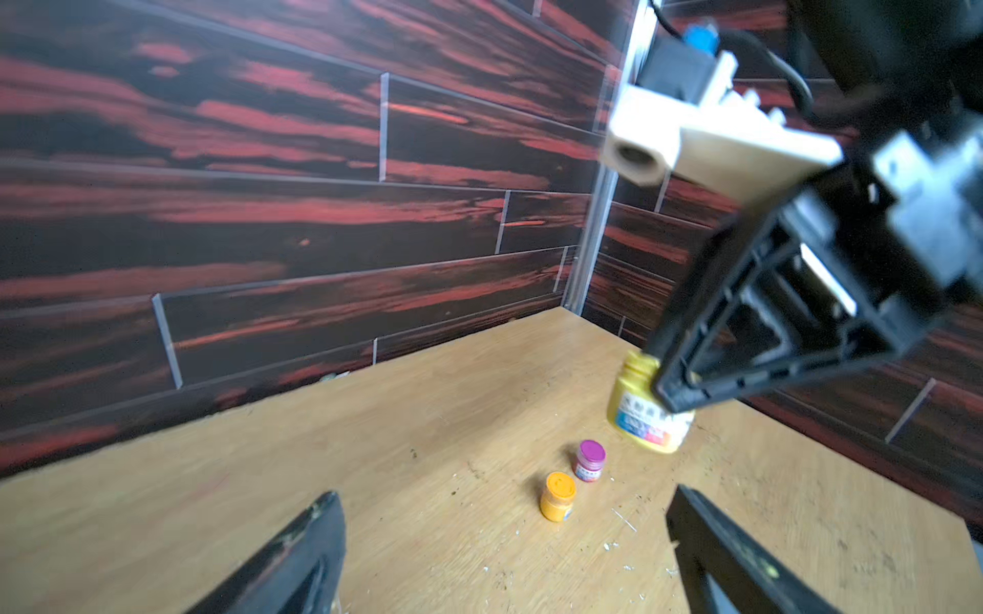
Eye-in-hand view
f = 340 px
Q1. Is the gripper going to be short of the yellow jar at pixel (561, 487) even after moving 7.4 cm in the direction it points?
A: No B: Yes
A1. B

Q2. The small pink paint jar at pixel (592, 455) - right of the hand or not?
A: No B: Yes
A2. B

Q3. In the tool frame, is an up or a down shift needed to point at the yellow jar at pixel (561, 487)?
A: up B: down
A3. B

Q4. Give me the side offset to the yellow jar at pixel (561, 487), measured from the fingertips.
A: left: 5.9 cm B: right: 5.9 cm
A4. B

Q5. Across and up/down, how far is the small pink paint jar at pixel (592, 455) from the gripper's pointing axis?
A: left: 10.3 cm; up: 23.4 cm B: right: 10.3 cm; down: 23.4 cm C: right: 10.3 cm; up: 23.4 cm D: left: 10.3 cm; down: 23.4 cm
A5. B

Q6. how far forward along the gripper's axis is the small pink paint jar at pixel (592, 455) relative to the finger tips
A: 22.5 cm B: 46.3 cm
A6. A

